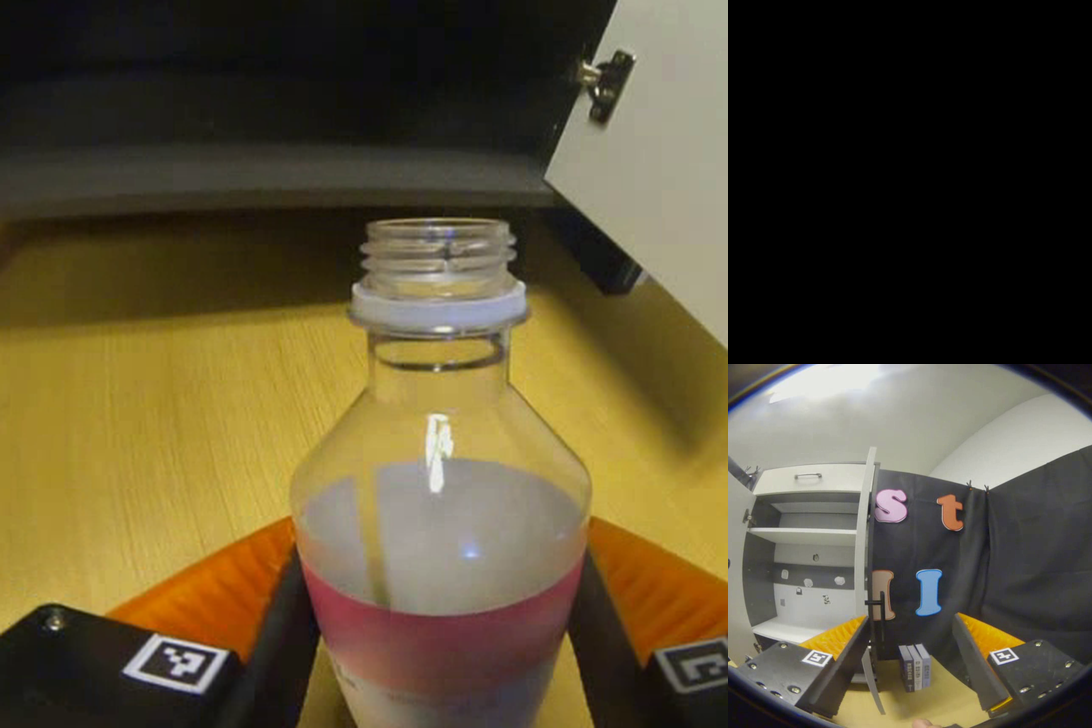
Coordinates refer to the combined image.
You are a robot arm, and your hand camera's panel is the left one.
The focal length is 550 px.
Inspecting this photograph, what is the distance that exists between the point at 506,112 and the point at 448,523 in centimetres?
42.5

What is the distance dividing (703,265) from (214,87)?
0.381 meters

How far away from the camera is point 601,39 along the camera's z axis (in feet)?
0.916

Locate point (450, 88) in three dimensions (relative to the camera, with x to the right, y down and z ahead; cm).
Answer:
(7.9, -30.6, 46.5)

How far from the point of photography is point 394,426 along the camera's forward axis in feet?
0.327

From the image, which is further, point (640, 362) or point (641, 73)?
point (640, 362)

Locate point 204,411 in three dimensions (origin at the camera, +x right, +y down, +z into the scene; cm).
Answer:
(-9.3, 3.3, 30.8)

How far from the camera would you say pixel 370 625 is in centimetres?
9.3

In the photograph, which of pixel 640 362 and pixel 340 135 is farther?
pixel 640 362

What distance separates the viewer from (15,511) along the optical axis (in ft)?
0.780

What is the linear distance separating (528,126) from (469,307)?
370mm

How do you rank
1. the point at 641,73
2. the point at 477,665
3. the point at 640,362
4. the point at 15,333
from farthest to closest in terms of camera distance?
1. the point at 640,362
2. the point at 15,333
3. the point at 641,73
4. the point at 477,665

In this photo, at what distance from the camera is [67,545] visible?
234 mm

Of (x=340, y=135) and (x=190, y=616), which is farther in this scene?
(x=340, y=135)

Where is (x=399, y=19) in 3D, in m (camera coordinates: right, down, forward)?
(0.023, -0.386, 0.438)

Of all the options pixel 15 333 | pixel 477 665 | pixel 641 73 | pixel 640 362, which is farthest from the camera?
pixel 640 362

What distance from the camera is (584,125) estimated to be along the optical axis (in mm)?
303

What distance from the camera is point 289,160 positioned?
30.0 centimetres

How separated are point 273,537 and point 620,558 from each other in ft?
0.287

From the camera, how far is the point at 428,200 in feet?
1.027

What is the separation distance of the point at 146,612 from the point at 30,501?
200 millimetres

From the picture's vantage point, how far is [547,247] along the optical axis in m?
0.492

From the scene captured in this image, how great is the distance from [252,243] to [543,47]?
29.7cm
